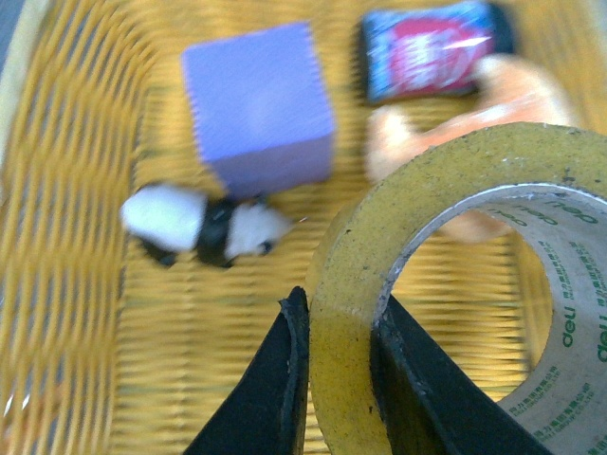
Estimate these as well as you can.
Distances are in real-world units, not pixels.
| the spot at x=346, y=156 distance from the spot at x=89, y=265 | 147 millimetres |
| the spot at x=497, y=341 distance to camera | 194 millimetres |
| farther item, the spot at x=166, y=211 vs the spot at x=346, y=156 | The spot at x=346, y=156 |
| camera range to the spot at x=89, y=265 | 184 millimetres |
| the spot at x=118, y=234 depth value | 201 millimetres |
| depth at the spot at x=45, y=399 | 155 millimetres |
